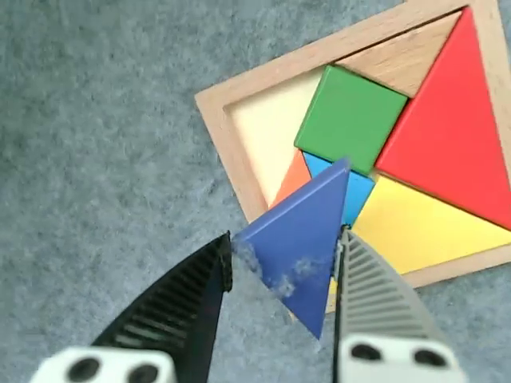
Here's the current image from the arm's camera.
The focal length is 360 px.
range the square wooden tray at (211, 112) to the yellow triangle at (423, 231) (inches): 4.2
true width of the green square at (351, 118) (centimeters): 3.4
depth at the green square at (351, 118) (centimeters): 14.9
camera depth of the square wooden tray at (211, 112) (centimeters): 15.7
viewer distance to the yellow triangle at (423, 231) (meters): 0.161
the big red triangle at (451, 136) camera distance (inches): 5.8
